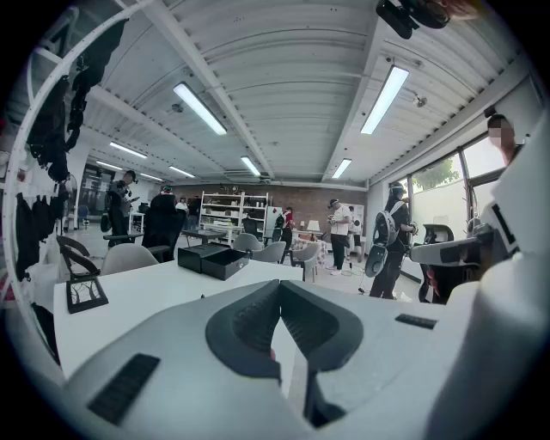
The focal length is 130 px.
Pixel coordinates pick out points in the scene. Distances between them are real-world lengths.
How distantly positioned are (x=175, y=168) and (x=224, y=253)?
502.1 cm

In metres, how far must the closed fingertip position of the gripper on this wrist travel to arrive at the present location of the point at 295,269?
0.589

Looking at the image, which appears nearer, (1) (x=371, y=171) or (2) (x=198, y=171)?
(1) (x=371, y=171)

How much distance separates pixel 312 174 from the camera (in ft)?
15.022

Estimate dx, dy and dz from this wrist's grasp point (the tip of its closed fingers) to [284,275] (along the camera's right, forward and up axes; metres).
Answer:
(0.024, 0.451, -0.211)

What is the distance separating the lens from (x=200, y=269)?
0.447 metres

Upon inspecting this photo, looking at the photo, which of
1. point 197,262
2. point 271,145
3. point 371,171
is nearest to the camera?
point 197,262

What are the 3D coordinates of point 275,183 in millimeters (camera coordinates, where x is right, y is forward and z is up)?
(-60, 4886, 1327)

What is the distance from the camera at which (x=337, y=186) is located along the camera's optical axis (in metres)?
4.611

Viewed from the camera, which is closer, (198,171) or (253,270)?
(253,270)

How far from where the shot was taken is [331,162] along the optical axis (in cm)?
321.6

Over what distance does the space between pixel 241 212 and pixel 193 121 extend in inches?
127.57

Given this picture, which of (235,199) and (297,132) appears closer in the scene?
(297,132)

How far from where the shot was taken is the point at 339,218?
95.95 inches

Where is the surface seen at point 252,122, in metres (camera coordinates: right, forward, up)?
(-0.484, 2.169, 1.866)

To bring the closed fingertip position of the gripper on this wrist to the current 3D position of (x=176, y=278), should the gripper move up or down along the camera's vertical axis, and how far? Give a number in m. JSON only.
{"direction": "down", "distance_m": 0.166}

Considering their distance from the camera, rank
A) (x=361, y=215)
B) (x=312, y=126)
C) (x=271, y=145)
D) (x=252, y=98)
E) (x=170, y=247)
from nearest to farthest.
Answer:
(x=170, y=247)
(x=252, y=98)
(x=312, y=126)
(x=271, y=145)
(x=361, y=215)

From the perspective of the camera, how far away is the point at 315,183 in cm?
471.4

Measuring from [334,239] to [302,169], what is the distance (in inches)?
107.77

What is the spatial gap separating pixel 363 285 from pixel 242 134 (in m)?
3.745

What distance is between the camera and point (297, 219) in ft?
15.854

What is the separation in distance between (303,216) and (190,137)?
14.286 feet

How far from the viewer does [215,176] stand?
4.884 meters

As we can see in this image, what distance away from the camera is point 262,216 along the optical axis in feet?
15.548

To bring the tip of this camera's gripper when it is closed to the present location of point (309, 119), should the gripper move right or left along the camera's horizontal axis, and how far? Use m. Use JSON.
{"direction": "right", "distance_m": 0.577}

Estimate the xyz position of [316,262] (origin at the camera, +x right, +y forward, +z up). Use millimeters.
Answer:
(677, 2091, -766)

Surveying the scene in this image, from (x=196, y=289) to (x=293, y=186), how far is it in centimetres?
485.5
